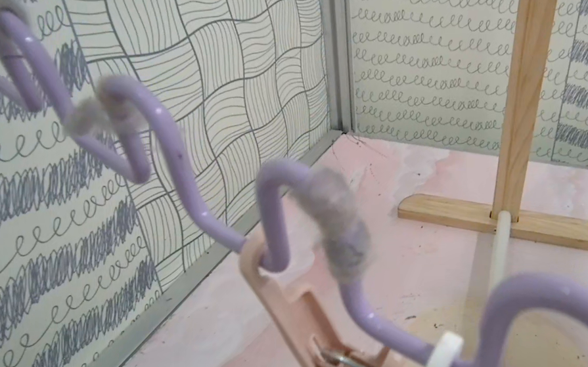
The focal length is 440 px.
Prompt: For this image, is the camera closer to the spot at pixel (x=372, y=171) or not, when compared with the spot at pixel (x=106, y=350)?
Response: no

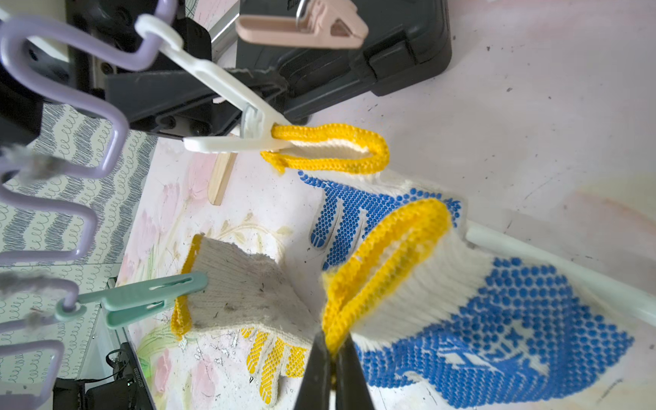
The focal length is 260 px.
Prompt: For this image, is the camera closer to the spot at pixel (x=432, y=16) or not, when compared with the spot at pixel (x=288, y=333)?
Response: yes

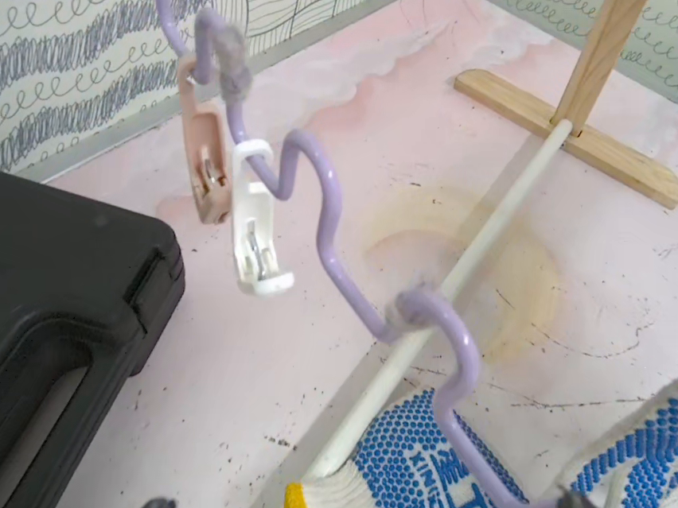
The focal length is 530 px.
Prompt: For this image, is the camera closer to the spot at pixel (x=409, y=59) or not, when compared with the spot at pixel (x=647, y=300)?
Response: no

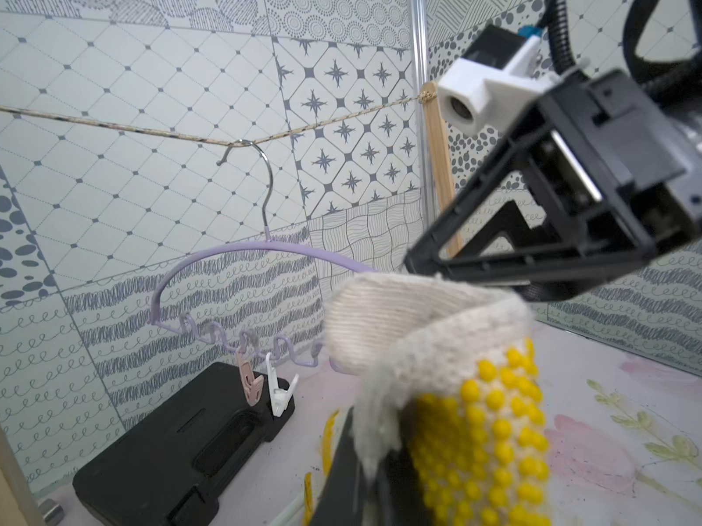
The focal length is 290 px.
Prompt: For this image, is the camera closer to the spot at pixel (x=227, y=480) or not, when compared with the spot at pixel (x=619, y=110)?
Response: no

